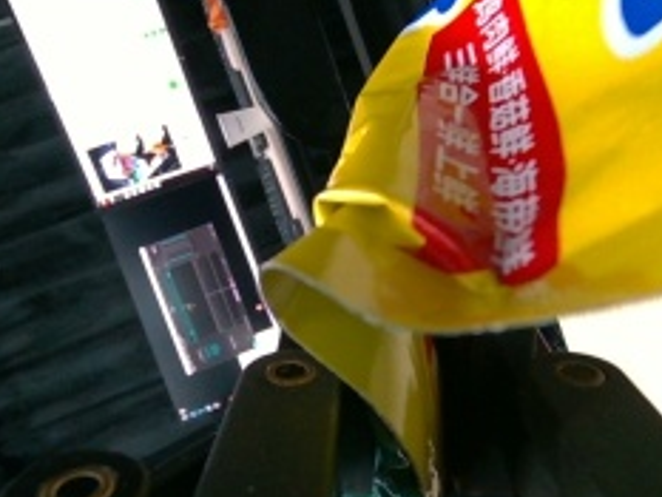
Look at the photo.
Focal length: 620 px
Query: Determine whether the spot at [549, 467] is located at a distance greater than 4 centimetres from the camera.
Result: yes
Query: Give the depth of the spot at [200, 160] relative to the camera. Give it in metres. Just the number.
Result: 1.765
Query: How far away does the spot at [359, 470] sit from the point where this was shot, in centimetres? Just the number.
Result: 8.0
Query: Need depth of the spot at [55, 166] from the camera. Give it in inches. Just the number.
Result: 86.8
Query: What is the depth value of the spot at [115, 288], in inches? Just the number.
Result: 86.6
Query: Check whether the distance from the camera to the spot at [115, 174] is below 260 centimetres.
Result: yes
